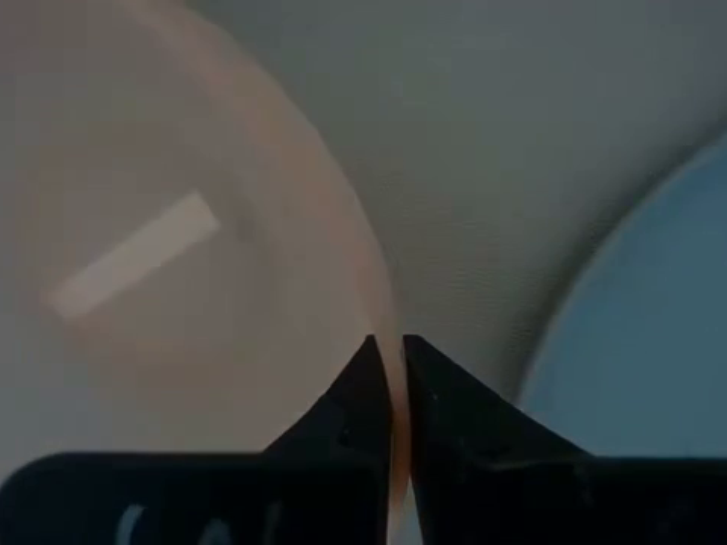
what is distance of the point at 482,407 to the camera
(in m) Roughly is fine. 0.07
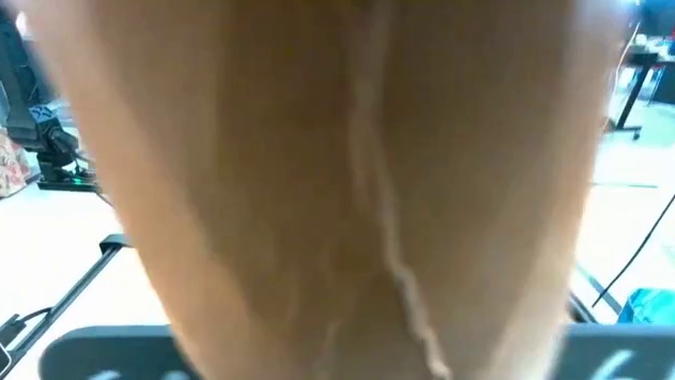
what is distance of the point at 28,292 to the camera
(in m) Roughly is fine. 0.49
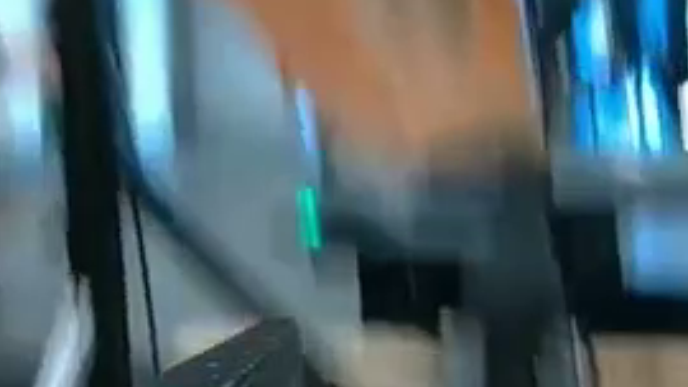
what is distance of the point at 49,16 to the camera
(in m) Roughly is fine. 0.72
